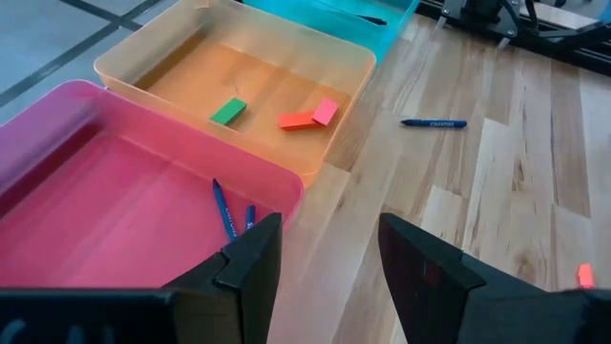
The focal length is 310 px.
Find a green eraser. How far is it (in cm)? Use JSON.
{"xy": [232, 109], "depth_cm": 36.6}
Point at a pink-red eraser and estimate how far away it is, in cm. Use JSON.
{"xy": [326, 111], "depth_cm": 37.4}
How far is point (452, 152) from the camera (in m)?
0.374
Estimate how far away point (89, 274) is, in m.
0.262
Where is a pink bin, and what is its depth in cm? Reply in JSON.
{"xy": [111, 223], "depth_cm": 28.8}
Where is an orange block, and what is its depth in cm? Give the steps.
Pixel: (291, 120)
Opposite edges: (278, 123), (311, 119)
Size in pixels = sqrt((311 - 278)**2 + (123 - 119)**2) = 33 px
Real size ~ 4.0 cm
Distance = focal length * real size / size in pixels = 310 * 4.0 / 33 = 37.6 cm
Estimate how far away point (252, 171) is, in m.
0.280
